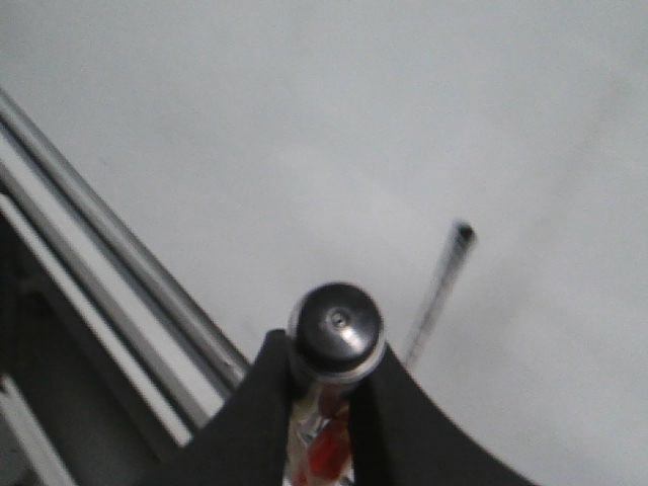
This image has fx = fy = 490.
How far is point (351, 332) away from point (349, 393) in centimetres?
1.4 centimetres.

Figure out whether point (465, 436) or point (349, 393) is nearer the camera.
Point (465, 436).

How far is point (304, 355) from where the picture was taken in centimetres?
8.7 centimetres.

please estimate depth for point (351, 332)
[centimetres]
8.9 centimetres.

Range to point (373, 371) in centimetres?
9.1 centimetres.

